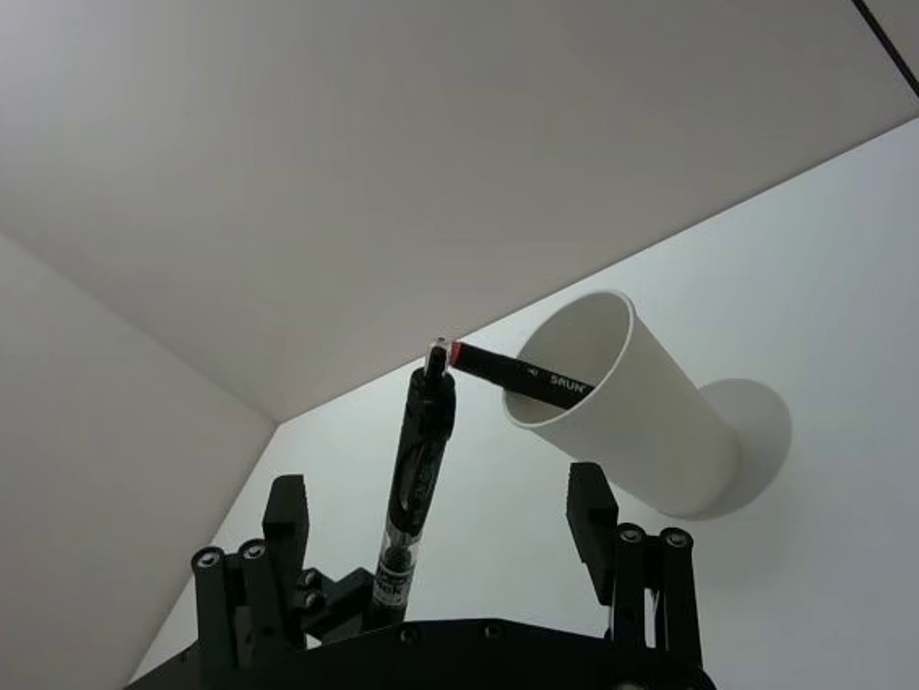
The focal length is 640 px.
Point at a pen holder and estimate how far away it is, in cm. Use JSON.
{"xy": [647, 426], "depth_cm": 31.2}
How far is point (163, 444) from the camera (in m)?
0.923
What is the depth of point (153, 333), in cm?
97.8
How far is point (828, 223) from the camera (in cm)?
41.9
